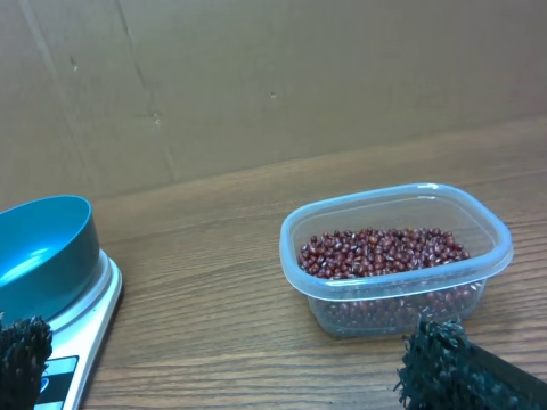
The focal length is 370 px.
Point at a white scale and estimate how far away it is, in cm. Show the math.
Pixel: (79, 325)
Edge pixels: (48, 321), (100, 341)
Apparent span = sqrt((100 - 48)^2 + (341 - 321)^2) = 56 px
Real span: about 5.1 cm
Distance = focal length * real span / apparent span = 370 * 5.1 / 56 = 33.7 cm
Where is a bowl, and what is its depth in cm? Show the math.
Pixel: (377, 305)
Edge pixels: (287, 278), (510, 239)
Apparent span = sqrt((510 - 287)^2 + (278 - 239)^2) = 226 px
Real span: about 15.0 cm
Distance = focal length * real span / apparent span = 370 * 15.0 / 226 = 24.6 cm
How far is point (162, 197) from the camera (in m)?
0.610
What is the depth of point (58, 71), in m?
0.572
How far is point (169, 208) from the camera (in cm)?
56.7
